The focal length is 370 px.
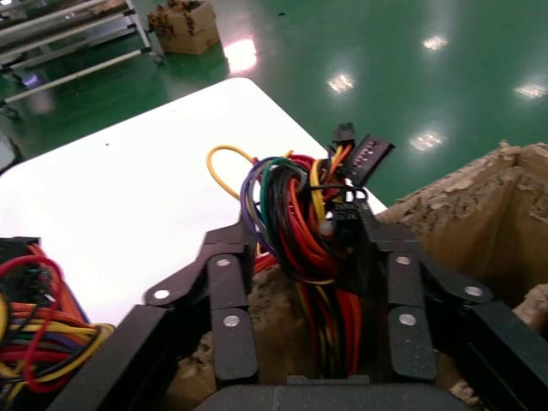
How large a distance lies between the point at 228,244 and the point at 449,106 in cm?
196.3

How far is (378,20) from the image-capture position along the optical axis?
2.609m

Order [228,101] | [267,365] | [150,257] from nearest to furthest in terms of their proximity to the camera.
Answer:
[267,365]
[150,257]
[228,101]

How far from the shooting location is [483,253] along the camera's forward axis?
23.4 centimetres

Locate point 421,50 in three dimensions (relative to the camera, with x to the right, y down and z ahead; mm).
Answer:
(891, -938, 2238)

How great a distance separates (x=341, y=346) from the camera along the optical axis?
189 mm

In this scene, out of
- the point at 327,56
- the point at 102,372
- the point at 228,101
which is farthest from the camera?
the point at 327,56

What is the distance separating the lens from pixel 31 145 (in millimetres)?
2281

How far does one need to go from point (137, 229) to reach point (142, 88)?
2227 millimetres

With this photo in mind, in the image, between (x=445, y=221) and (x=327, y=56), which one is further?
(x=327, y=56)

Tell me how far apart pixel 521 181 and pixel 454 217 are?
0.045 metres

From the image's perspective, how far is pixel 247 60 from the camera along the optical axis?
8.390 feet

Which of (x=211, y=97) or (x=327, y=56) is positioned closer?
(x=211, y=97)

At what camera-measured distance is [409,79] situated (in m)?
2.046

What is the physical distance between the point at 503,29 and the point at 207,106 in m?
2.235

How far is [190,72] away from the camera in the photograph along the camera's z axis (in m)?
2.587

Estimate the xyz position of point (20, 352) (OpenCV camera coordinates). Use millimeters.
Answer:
(-78, 45, 115)

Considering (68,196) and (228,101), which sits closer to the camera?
(68,196)

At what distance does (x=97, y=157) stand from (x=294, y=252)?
0.726 meters

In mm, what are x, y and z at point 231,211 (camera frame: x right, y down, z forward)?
(-67, 10, 590)

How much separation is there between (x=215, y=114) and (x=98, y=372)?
756 millimetres

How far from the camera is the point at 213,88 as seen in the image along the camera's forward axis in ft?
2.874

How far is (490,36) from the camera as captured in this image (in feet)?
7.214
